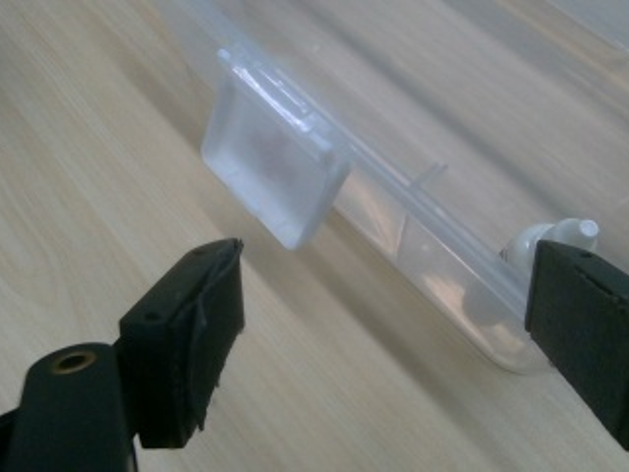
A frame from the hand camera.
Query: Using depth, how far is the spot at pixel [303, 203] from the spot at pixel [413, 136] in inches?
Result: ~4.5 inches.
Query: Camera distance of the spot at pixel [421, 427] in inches?
Result: ~8.0 inches.
Query: From the camera's point of view, is the spot at pixel [563, 319] or the spot at pixel [413, 136] farther away?
Result: The spot at pixel [413, 136].
Query: Which has the larger depth value, the spot at pixel [549, 274] or the spot at pixel [303, 203]?
Result: The spot at pixel [303, 203].
Query: distance from camera to the spot at pixel [441, 331] in inches?
Result: ~8.5 inches.
